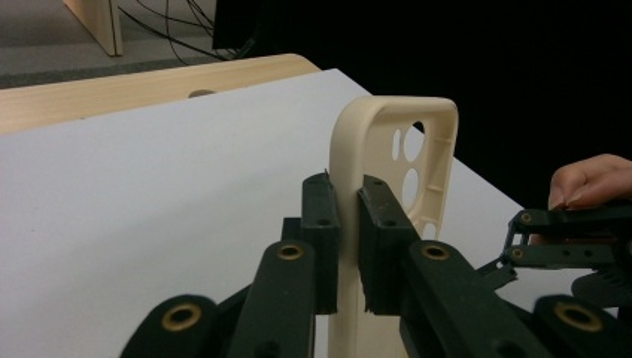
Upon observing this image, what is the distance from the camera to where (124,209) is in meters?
0.268

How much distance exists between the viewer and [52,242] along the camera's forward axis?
0.233 meters

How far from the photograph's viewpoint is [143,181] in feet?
0.965

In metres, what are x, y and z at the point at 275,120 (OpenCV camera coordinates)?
(-0.052, -0.076, 0.415)

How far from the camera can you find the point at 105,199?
27.0cm

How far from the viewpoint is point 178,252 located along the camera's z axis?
10.13 inches

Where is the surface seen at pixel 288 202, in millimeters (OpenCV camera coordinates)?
(-28, 23, 329)

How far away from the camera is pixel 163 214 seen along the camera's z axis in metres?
0.277

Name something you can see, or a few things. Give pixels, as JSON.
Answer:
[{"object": "beige phone case", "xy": [395, 157]}]

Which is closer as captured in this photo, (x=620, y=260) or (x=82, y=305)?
(x=620, y=260)

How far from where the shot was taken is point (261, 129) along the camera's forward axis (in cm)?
39.7

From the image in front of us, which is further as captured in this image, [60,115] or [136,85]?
[136,85]

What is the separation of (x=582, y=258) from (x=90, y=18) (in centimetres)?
197.0

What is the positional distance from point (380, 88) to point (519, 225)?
97.8 centimetres

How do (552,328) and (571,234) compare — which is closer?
(552,328)

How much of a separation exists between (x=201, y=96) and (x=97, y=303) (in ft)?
0.880

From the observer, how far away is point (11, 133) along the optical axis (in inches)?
11.25

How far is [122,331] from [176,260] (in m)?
0.059
